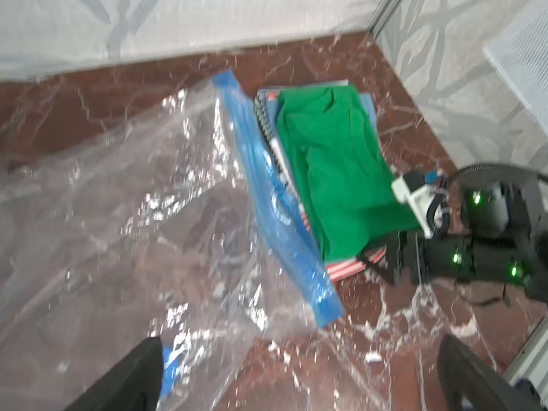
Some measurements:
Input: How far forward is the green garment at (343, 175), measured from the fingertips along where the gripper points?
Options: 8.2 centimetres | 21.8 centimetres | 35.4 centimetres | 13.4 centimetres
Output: 35.4 centimetres
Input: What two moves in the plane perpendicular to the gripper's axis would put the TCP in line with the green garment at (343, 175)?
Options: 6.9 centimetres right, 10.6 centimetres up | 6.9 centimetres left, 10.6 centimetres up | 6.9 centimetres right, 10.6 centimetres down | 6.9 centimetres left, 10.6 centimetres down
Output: 6.9 centimetres right, 10.6 centimetres down
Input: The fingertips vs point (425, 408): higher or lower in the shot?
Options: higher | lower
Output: higher
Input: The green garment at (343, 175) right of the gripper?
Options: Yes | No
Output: Yes
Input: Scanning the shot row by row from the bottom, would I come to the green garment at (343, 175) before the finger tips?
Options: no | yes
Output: no
